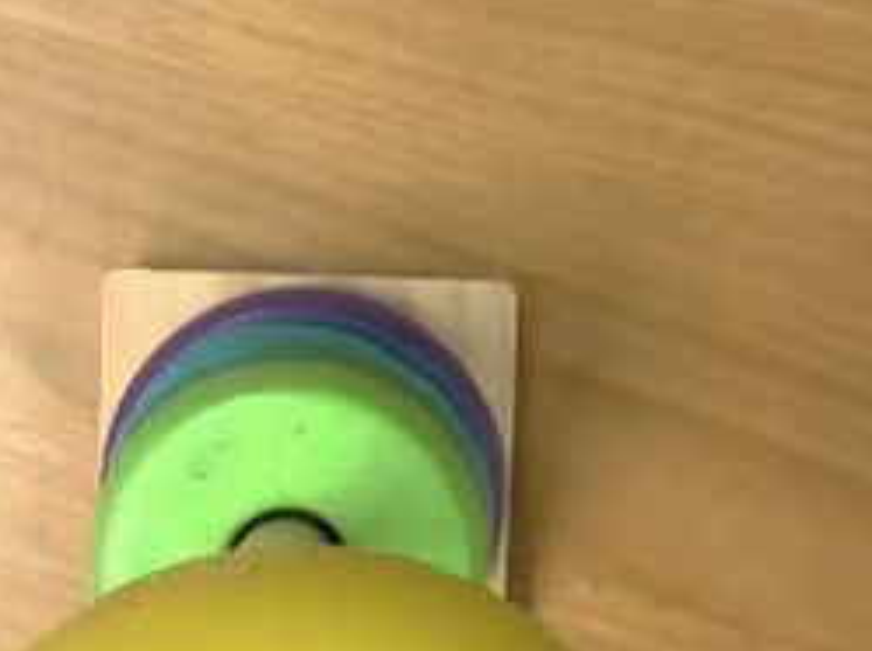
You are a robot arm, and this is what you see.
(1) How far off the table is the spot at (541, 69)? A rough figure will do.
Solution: 0 inches.
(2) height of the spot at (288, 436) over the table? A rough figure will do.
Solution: 4 inches.
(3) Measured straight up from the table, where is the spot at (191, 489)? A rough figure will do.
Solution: 4 inches.
